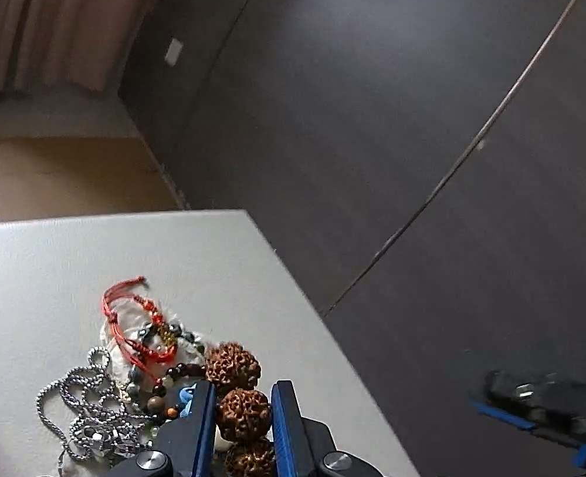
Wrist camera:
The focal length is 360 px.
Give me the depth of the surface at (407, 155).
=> 60.9 cm
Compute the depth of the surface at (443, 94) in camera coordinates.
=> 55.5 cm
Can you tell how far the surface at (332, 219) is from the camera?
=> 72.3 cm
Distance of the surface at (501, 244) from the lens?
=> 50.2 cm
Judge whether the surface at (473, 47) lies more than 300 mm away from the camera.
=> yes
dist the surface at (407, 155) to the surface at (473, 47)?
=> 24.2 cm
